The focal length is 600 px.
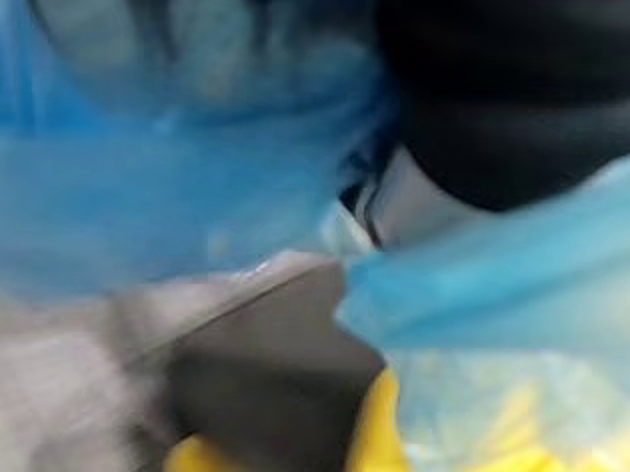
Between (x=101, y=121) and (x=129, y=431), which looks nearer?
(x=101, y=121)

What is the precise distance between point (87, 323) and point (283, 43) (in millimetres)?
563

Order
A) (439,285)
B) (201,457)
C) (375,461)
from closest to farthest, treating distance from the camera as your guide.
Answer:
(439,285), (375,461), (201,457)

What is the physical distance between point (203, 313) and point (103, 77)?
0.575 m

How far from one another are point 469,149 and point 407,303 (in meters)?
0.028

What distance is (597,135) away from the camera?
0.208 ft

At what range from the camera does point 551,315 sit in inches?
3.32

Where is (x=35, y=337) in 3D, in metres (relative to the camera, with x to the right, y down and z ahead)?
(-0.264, 0.094, 0.565)

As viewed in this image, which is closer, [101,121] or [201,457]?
[101,121]

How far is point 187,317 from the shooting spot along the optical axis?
25.09 inches

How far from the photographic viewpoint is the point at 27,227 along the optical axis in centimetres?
10.1

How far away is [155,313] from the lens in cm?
62.0

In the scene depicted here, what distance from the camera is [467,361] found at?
13.6 centimetres

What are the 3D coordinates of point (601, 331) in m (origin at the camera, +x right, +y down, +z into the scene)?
(0.040, 0.013, 0.087)

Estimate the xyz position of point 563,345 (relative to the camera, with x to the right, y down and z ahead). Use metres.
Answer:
(0.035, 0.015, 0.087)

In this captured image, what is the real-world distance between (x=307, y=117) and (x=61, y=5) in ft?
0.123

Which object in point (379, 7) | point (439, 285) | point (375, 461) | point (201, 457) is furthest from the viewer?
point (201, 457)

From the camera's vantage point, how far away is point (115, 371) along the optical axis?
1.961 ft

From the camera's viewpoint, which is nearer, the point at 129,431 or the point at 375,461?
the point at 375,461

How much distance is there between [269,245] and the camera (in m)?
0.099

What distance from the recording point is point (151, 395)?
2.018ft

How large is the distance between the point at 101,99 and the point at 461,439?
11.2 centimetres

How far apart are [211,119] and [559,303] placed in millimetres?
56
